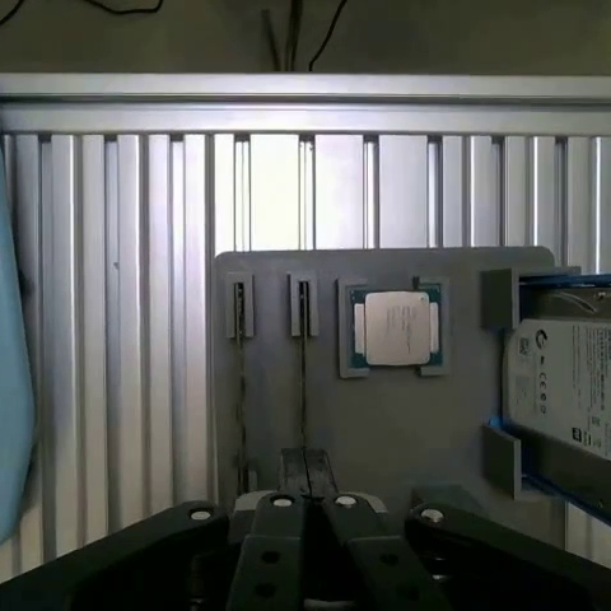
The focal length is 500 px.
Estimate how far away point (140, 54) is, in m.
1.134
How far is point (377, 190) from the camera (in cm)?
31.0
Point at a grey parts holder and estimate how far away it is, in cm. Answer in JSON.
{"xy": [397, 429], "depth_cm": 30.2}
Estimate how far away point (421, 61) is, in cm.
113.5
